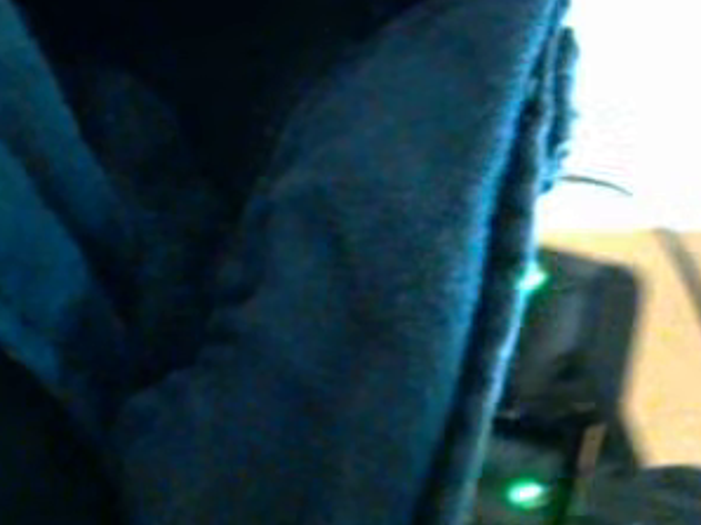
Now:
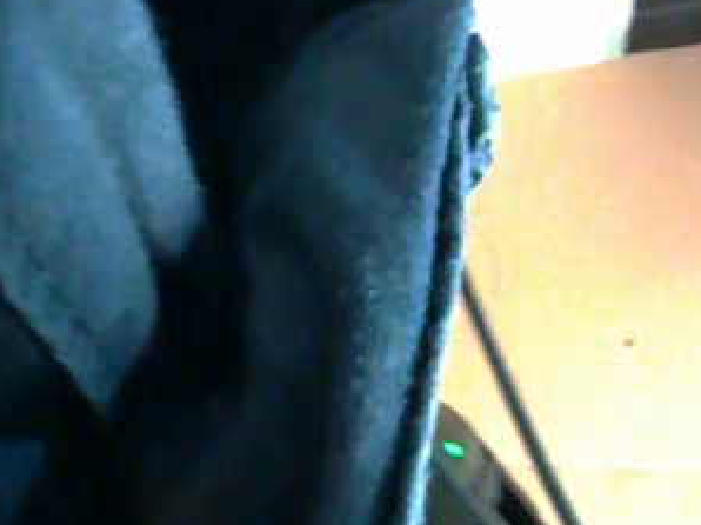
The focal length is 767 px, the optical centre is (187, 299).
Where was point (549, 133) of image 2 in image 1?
out of view
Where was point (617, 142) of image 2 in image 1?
out of view
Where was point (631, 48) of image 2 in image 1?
out of view
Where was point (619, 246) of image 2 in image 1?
out of view
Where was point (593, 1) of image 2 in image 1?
out of view
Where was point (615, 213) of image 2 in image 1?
out of view
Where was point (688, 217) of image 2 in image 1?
out of view
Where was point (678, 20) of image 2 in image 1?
out of view
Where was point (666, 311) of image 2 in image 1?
out of view
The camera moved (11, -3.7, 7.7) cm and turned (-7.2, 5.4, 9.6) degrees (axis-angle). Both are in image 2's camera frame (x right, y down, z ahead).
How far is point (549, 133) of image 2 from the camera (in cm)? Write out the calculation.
In image 1: out of view, so can't triangulate
Depth by eye ≈ 78.9 cm
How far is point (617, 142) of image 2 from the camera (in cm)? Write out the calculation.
In image 1: out of view, so can't triangulate
Depth by eye ≈ 76.1 cm
